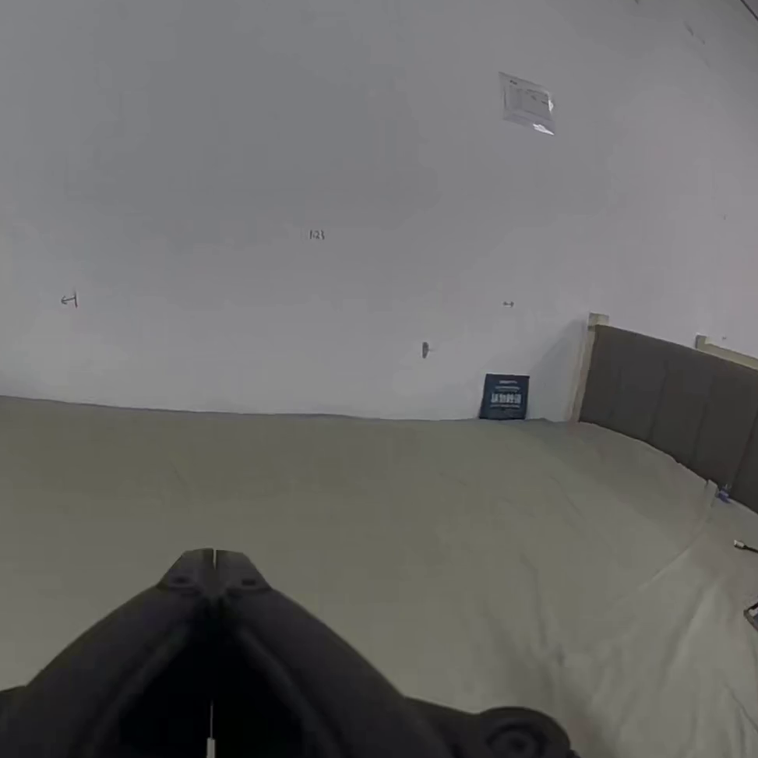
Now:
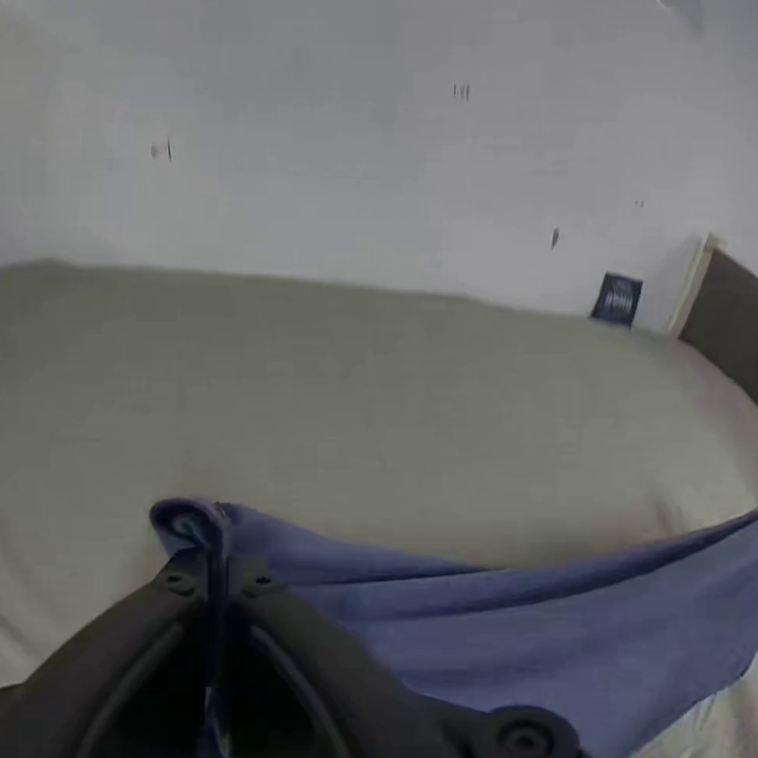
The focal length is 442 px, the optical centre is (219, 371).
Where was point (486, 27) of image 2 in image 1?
[336, 172]
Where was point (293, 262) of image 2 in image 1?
[180, 395]
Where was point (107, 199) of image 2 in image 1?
[25, 338]
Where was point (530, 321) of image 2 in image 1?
[404, 426]
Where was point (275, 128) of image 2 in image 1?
[160, 278]
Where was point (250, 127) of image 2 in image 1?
[140, 278]
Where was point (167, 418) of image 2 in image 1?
[32, 495]
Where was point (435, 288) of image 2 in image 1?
[313, 410]
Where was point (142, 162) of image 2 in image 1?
[54, 307]
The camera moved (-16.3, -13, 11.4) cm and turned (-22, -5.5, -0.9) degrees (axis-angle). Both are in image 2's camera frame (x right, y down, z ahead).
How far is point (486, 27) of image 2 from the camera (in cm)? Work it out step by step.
In image 1: (336, 172)
Lens distortion: too large to triangulate
Depth ≈ 62.8 cm
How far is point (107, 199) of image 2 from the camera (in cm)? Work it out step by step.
In image 1: (25, 338)
Lens distortion: too large to triangulate
Depth ≈ 96.2 cm
